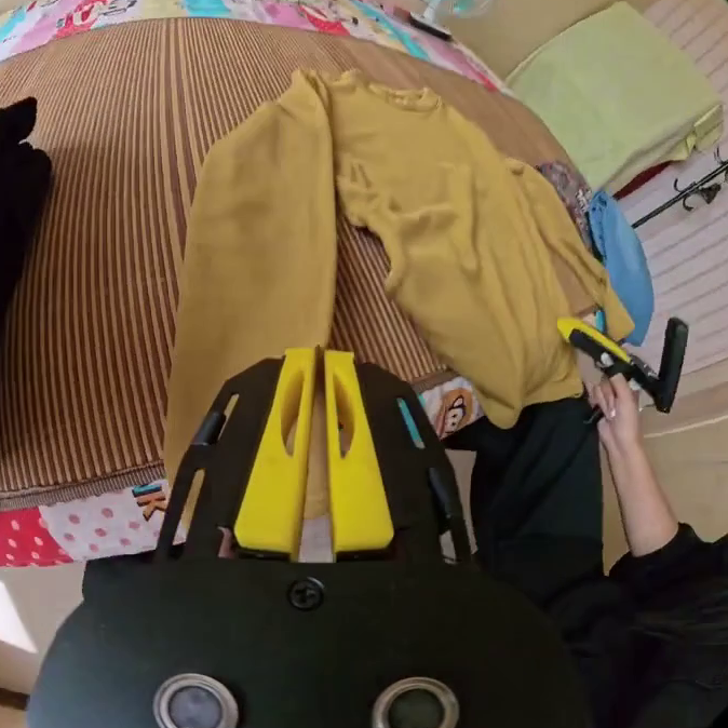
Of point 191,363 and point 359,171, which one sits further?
point 359,171

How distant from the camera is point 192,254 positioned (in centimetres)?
27.7

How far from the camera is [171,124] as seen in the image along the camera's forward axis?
0.322m

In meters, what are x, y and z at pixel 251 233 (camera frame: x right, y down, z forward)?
(-0.125, -0.149, 0.309)

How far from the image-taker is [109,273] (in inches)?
9.84

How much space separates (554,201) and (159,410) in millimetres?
1176

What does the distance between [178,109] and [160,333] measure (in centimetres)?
41.2

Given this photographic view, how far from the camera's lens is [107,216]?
258 millimetres

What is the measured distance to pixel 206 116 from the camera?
13.88 inches

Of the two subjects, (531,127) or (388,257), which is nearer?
(388,257)

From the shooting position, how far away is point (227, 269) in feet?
0.964

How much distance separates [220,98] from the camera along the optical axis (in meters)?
0.373

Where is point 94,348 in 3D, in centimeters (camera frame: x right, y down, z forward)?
(-27.2, -1.5, 22.9)

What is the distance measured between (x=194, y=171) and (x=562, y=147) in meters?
1.753

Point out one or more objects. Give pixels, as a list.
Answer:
- green cushion (619,99)

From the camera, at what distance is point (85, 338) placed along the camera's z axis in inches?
8.93

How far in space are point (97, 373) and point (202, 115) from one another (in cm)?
44.1

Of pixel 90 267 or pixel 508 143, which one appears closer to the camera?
pixel 90 267
